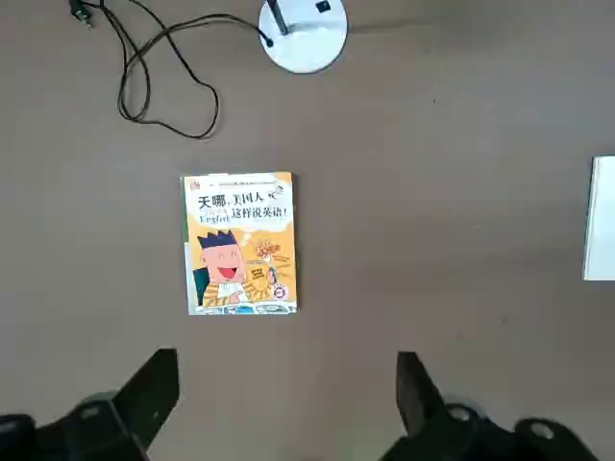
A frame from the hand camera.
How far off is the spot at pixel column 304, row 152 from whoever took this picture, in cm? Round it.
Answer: 63 cm
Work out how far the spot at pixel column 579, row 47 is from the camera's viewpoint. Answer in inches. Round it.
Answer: 24 in
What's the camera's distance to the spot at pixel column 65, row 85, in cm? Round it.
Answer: 62 cm
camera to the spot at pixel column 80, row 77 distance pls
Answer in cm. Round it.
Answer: 61 cm
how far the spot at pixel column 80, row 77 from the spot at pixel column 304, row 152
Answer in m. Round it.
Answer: 0.39 m
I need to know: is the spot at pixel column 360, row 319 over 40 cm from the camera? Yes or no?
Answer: yes
